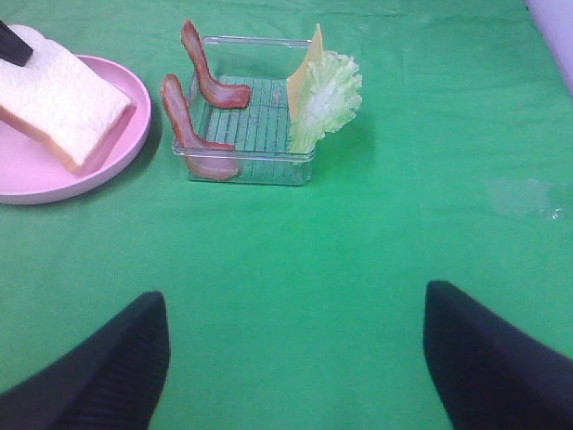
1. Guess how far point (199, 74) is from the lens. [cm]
~49.9 cm
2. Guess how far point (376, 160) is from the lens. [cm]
~48.5 cm
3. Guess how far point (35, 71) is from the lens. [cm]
~44.8 cm
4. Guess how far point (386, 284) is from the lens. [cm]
~39.5 cm
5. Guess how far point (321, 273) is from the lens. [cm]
~40.1 cm
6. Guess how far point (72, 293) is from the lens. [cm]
~38.3 cm
